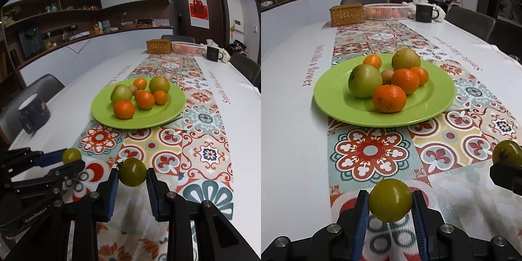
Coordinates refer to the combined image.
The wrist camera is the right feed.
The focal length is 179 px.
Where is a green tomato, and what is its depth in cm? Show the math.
Position in the image: (390, 204)
Endpoints: (374, 186), (406, 214)
Span in pixels = √((406 − 374)² + (214 − 186)²) = 43 px
True span ≈ 2.7 cm
Depth = focal length × true span ÷ span in pixels = 179 × 2.7 ÷ 43 = 11.2 cm
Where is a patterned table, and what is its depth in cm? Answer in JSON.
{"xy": [275, 138], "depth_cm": 20.9}
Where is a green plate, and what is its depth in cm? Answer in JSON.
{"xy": [340, 106], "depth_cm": 22.7}
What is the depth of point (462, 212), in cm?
15.1
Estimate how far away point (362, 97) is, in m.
0.250
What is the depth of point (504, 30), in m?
1.388
